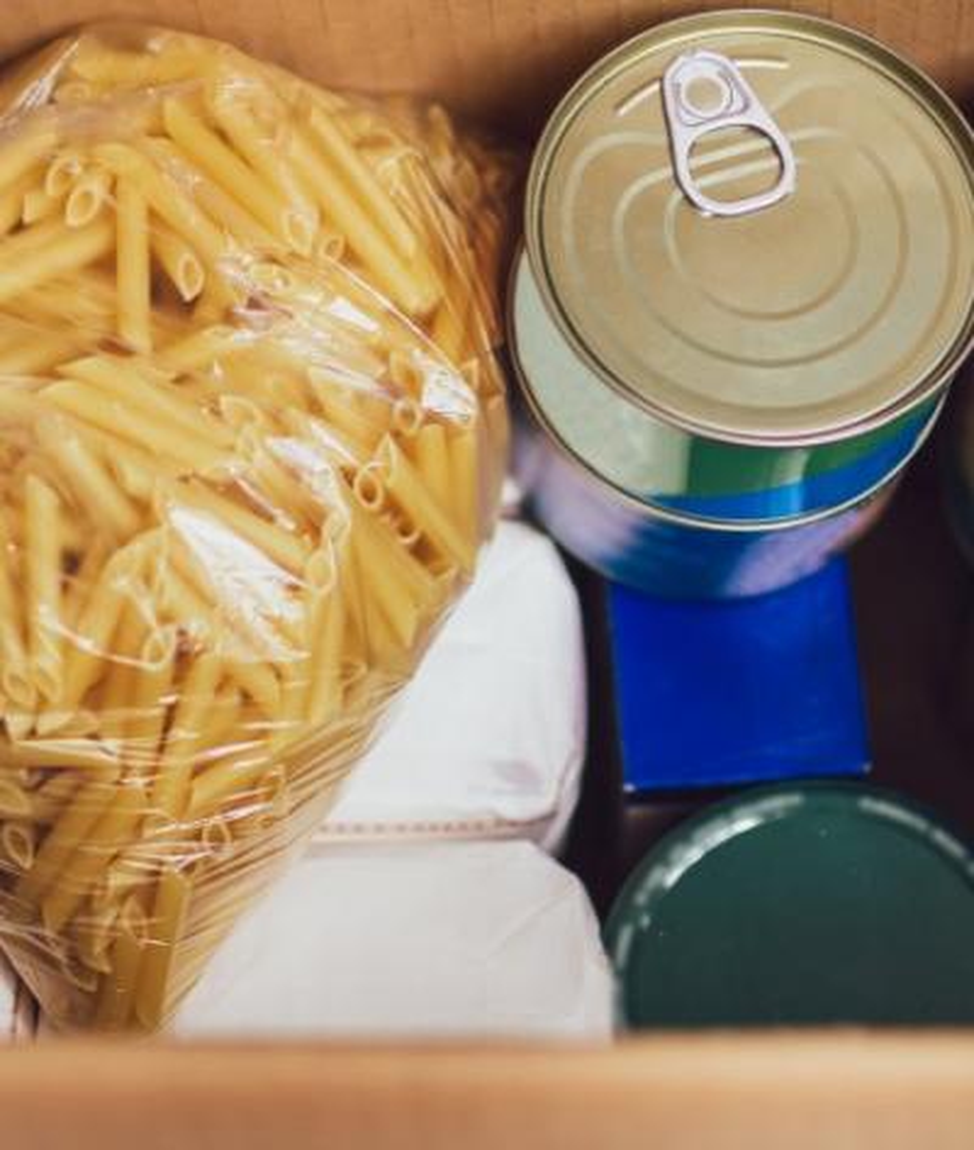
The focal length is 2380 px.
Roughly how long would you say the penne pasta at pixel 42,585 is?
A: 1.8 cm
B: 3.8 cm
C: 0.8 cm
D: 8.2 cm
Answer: B
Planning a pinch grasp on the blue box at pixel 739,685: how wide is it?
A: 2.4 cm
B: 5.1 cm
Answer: B
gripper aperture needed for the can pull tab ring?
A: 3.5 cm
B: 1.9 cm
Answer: B
